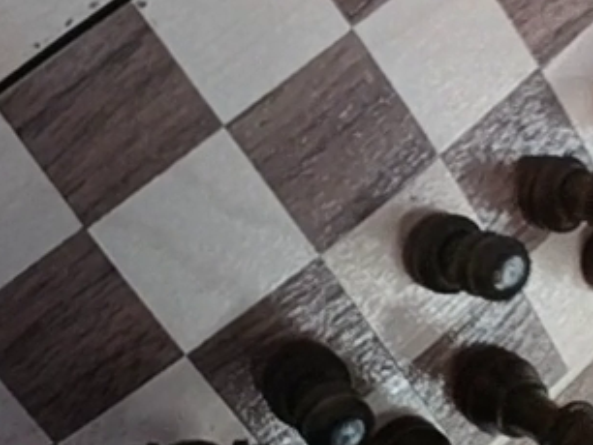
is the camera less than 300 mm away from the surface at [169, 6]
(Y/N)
Y
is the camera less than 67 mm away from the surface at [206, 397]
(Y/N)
N
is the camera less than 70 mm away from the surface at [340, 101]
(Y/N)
N
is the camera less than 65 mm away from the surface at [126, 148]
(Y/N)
N
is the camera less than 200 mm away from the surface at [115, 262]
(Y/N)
Y
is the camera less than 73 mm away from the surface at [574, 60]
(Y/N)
N
